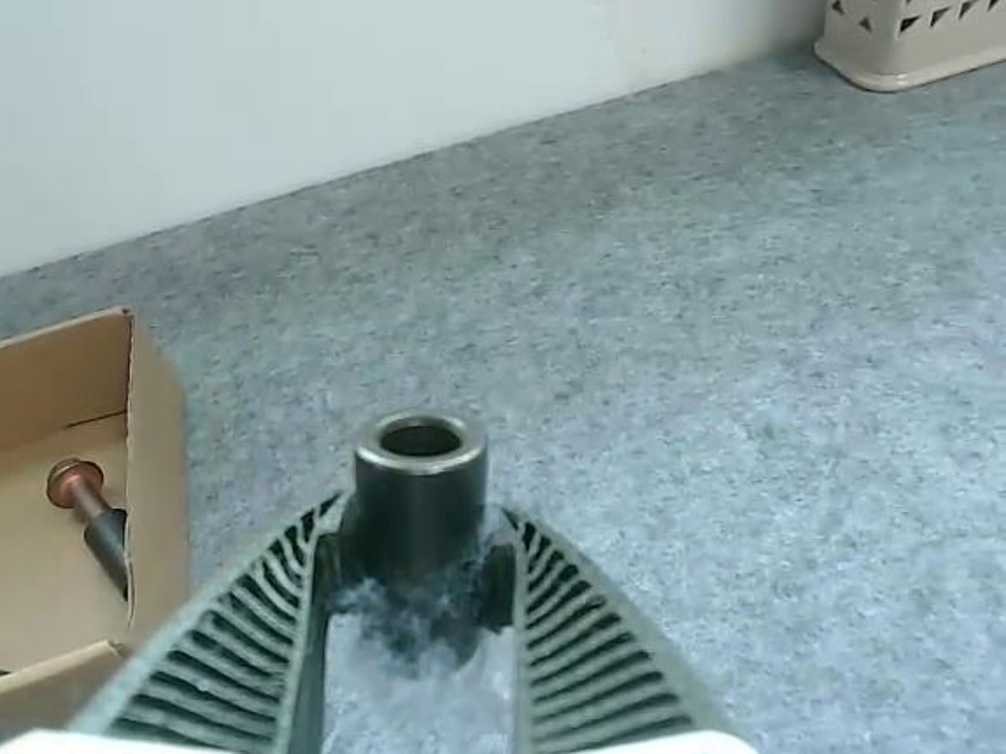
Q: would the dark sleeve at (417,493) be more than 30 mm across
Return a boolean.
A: false
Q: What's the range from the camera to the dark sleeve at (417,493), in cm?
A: 10.2
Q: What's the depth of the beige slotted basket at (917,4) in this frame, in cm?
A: 38.7
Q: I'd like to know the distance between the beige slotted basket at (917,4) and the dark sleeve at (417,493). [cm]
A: 41.2
